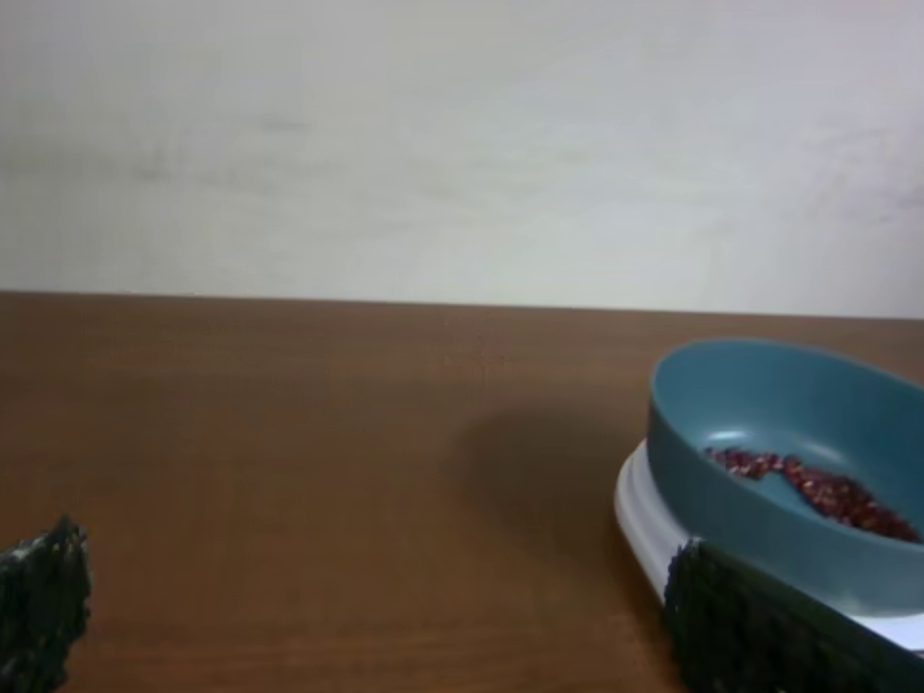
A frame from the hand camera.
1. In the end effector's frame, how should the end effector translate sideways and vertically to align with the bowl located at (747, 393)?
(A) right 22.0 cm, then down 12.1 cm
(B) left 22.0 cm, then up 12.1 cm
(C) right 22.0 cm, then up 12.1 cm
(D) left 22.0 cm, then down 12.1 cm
A
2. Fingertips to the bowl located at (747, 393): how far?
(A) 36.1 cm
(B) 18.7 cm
A
